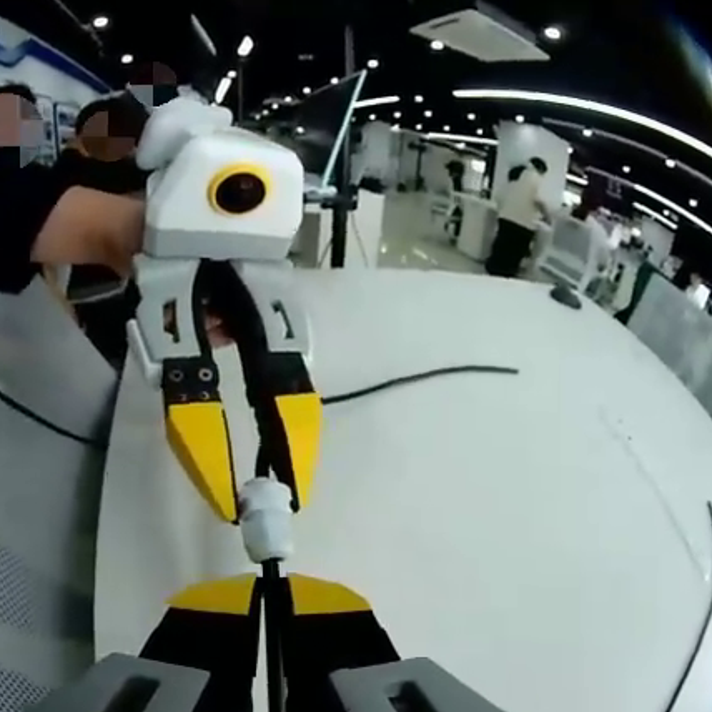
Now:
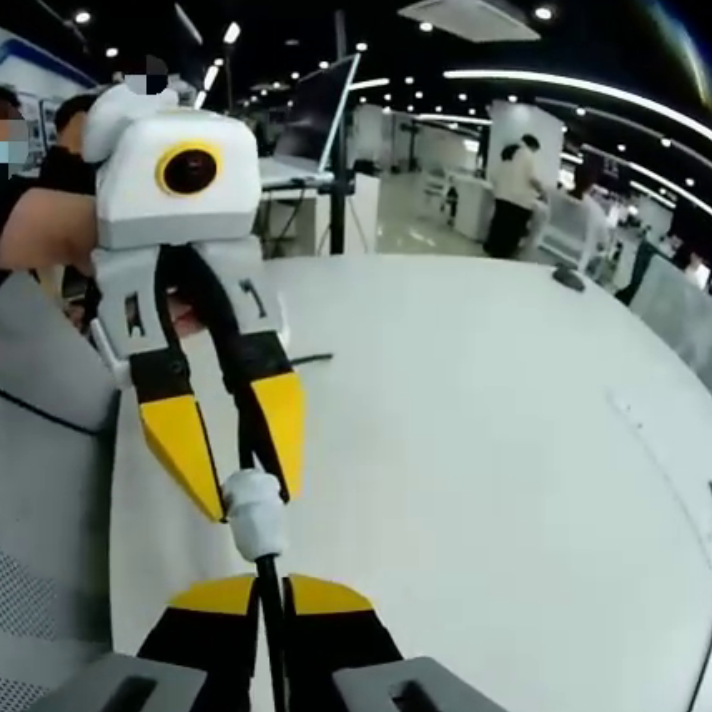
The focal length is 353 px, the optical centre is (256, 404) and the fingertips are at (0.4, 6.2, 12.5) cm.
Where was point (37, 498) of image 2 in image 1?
[29, 496]
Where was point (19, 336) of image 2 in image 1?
[22, 334]
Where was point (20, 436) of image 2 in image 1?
[15, 436]
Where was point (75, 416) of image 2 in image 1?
[68, 422]
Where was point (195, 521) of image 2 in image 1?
[207, 522]
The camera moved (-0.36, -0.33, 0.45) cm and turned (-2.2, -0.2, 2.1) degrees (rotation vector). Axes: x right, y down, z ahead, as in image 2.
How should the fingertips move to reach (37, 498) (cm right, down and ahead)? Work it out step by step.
Match in image 1: (29, 496)
Lens distortion: too large to triangulate
Estimated depth ≈ 19.9 cm
Right of the camera ≈ -14.8 cm
Down from the camera ≈ 6.3 cm
Offset = (right, down, depth) - fingertips = (-14.8, 6.3, 19.9) - (0.4, 6.2, 12.5) = (-15.2, 0.1, 7.4) cm
Between the fingers? no
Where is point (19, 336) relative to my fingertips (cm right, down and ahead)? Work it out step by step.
Match in image 1: (22, 334)
Lens distortion: too large to triangulate
Estimated depth ≈ 23.6 cm
Right of the camera ≈ -19.3 cm
Down from the camera ≈ -5.5 cm
Offset = (right, down, depth) - fingertips = (-19.3, -5.5, 23.6) - (0.4, 6.2, 12.5) = (-19.7, -11.7, 11.1) cm
Between the fingers? no
